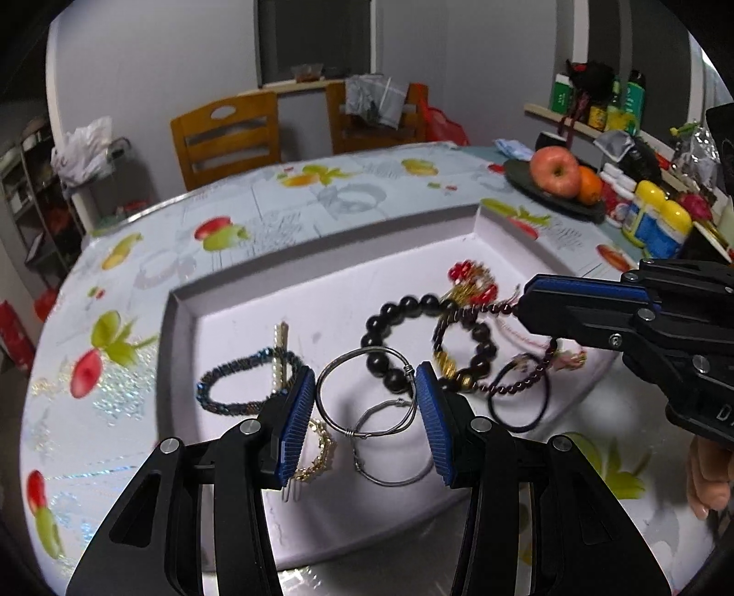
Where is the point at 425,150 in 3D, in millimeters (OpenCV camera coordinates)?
(118, -314, 511)

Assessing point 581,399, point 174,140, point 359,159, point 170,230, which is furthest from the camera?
point 174,140

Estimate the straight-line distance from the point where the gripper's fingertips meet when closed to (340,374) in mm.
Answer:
44

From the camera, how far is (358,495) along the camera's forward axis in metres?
0.119

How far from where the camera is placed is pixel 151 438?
130 millimetres

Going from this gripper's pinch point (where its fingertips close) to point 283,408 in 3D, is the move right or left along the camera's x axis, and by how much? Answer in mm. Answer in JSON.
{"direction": "left", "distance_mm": 28}

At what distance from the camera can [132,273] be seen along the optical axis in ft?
0.824

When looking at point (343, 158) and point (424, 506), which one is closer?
point (424, 506)

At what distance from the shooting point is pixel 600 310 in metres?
0.071

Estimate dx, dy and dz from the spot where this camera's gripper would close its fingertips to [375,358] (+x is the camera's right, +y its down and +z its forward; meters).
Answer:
(0.005, -0.002, 0.035)

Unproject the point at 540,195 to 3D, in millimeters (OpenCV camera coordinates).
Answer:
(259, -161, 344)

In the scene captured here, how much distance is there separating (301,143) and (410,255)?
108.2 cm

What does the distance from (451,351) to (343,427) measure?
0.282 feet

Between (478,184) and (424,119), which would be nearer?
(478,184)

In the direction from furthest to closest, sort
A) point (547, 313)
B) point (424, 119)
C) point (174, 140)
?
point (424, 119), point (174, 140), point (547, 313)

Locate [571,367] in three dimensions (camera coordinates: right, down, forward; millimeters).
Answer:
(149, 48, 163)

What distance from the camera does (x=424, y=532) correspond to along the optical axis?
10.5 centimetres

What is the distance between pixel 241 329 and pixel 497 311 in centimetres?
19.3

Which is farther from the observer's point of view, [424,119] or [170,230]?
[424,119]

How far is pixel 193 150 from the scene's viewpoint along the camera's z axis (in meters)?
0.790

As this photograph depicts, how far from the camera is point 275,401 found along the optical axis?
0.295 feet

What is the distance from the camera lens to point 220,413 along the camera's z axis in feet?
0.484

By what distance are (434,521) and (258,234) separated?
303mm

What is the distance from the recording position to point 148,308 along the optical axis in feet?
0.697

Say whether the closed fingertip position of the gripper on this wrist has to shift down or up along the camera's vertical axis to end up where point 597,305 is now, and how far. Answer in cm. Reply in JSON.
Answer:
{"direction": "up", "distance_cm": 3.4}

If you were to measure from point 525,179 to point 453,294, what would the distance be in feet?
1.033

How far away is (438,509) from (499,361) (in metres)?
0.105
